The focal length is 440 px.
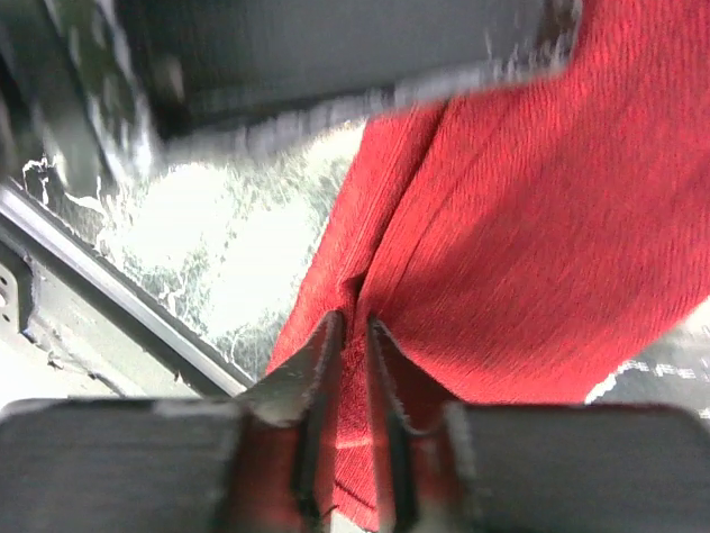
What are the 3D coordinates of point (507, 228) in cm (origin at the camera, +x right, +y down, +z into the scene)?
(4.1, -1.0, 11.8)

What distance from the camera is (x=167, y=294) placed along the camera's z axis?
8.12 inches

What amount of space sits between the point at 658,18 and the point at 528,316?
7.6cm

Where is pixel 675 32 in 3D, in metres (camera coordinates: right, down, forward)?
(0.064, -0.047, 0.087)

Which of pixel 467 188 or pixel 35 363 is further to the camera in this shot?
pixel 35 363

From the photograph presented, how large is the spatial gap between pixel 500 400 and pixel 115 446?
0.130 meters

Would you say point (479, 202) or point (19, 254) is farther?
point (19, 254)

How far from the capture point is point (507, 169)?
4.38 inches

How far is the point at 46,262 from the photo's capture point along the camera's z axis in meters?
0.239

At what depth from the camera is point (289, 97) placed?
5.7cm

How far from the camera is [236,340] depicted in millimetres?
201

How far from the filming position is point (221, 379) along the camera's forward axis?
0.224 m

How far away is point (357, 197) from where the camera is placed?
0.129m

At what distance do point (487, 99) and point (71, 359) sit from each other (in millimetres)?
294

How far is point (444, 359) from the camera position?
0.140 metres

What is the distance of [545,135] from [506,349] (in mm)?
63

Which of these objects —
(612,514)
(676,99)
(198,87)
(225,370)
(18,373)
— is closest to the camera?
(612,514)

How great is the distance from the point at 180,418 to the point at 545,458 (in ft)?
0.088

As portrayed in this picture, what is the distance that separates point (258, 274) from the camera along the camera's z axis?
0.567ft

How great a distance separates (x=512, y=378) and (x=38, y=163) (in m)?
0.220

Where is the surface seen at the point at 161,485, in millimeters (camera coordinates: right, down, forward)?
(-13, 15, 30)

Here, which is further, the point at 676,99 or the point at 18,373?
the point at 18,373

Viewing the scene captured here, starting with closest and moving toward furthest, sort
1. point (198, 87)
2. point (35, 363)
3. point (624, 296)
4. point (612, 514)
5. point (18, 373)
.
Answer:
1. point (612, 514)
2. point (198, 87)
3. point (624, 296)
4. point (35, 363)
5. point (18, 373)
